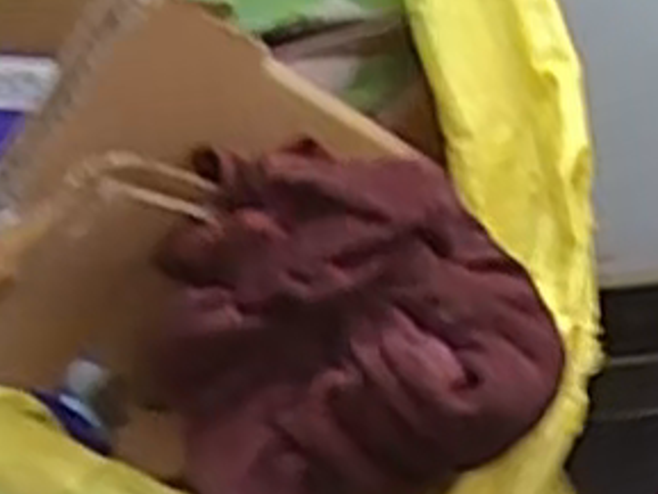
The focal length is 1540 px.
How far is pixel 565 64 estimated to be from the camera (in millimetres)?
647

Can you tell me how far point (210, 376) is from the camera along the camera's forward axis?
55.0 cm

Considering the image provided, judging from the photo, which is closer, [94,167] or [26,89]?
[94,167]

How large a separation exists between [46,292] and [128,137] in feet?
0.222

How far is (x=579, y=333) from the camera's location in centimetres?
60.7

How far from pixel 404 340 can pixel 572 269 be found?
0.100 meters

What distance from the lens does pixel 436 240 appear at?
57.6 centimetres

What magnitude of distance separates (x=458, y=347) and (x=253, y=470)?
8.4 cm

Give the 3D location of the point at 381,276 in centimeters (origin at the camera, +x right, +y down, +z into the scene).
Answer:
(1.9, 1.1, 55.0)

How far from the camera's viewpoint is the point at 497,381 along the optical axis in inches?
20.78

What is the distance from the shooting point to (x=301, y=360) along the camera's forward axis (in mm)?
554

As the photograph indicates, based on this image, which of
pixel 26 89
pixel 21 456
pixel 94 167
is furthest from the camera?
pixel 26 89

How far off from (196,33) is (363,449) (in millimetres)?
163

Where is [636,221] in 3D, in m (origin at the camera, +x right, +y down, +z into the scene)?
(0.264, -0.021, 1.320)

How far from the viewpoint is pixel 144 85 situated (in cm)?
56.5

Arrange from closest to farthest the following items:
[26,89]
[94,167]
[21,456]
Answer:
[94,167] → [21,456] → [26,89]

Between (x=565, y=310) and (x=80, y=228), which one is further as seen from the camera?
(x=565, y=310)

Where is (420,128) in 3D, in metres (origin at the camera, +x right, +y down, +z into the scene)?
(0.041, -0.053, 0.688)

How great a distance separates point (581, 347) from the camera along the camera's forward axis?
0.606 m

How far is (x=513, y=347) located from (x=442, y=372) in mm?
27

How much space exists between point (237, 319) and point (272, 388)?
0.028 meters

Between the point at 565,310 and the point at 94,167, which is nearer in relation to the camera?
the point at 94,167

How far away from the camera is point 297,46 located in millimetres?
652
